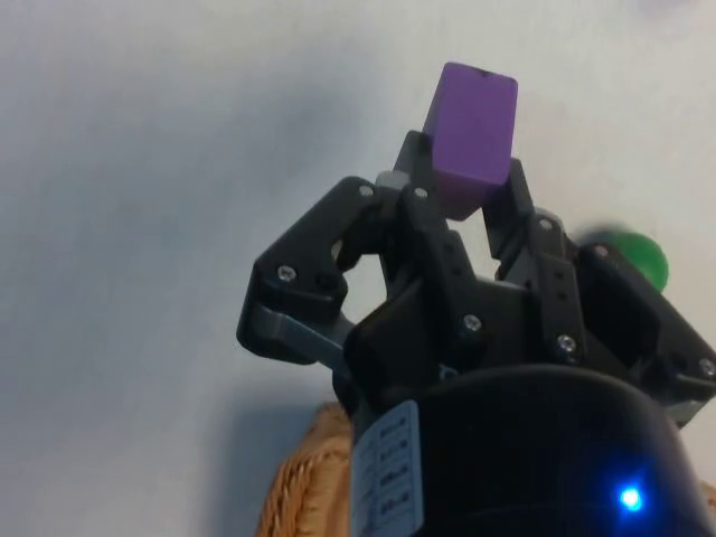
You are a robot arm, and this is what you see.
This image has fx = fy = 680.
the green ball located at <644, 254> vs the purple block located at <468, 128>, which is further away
the green ball
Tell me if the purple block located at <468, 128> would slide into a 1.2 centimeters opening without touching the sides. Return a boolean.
false
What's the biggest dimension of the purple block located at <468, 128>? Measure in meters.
0.049 meters
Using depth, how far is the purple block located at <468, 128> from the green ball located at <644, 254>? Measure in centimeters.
19.4 centimeters
